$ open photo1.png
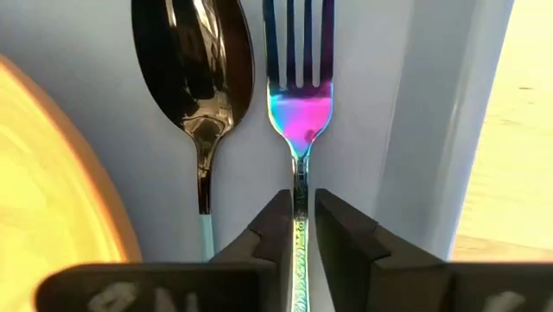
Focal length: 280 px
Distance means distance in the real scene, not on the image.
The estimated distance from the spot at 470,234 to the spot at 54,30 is 19.6 centimeters.
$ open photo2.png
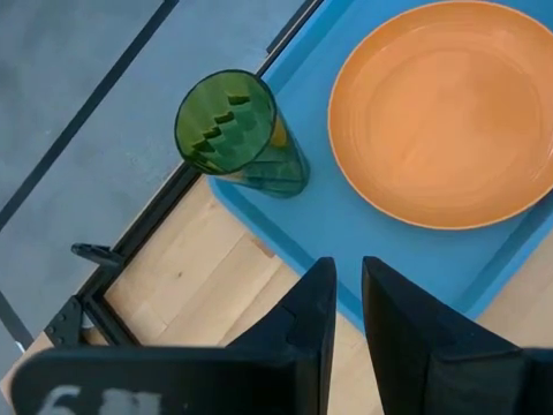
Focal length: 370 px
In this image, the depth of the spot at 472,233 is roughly 36.4 centimeters.
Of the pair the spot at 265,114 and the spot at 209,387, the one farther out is the spot at 265,114.
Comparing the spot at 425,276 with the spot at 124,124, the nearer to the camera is the spot at 425,276.
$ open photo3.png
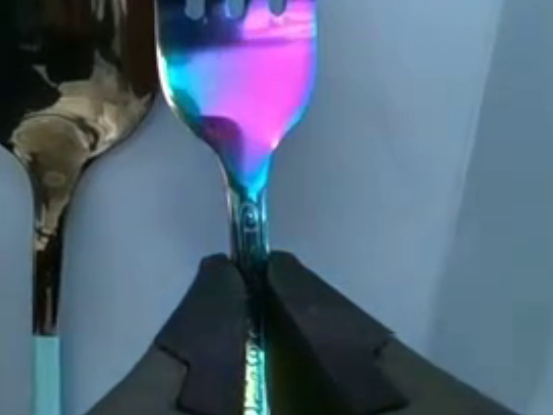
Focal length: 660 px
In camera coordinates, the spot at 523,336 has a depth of 12.3 centimeters.
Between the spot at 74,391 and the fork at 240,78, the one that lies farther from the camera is the spot at 74,391.
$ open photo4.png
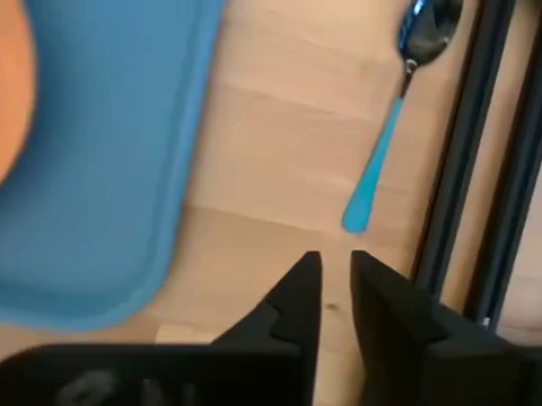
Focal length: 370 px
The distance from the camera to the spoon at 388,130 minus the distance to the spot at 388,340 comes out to 21.4 centimeters.
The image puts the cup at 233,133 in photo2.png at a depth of 36.1 centimeters.
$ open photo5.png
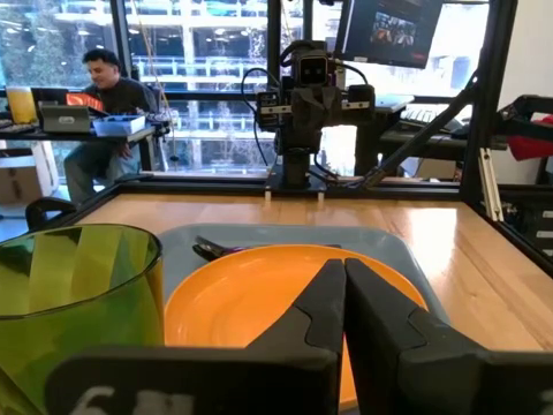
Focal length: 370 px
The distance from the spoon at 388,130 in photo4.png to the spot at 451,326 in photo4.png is 24.8 centimeters.
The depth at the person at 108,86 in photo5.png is 258.3 centimeters.
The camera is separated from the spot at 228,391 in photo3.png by 6.4 centimeters.
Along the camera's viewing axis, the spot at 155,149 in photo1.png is 12.0 centimeters out.
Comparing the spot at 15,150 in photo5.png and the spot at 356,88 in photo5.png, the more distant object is the spot at 15,150 in photo5.png.
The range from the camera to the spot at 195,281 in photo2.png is 46.5 centimeters.
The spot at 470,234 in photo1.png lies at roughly 11.8 centimeters from the camera.
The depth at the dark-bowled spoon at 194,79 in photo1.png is 10.1 centimeters.
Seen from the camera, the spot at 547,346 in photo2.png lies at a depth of 32.5 centimeters.
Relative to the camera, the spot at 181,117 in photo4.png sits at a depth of 27.5 centimeters.
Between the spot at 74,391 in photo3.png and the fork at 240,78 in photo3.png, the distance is 7.0 centimeters.
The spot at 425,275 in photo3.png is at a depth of 12.2 centimeters.
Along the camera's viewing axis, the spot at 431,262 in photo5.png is 51.8 centimeters out.
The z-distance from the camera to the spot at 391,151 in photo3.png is 11.9 centimeters.
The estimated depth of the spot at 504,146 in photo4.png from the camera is 28.3 centimeters.
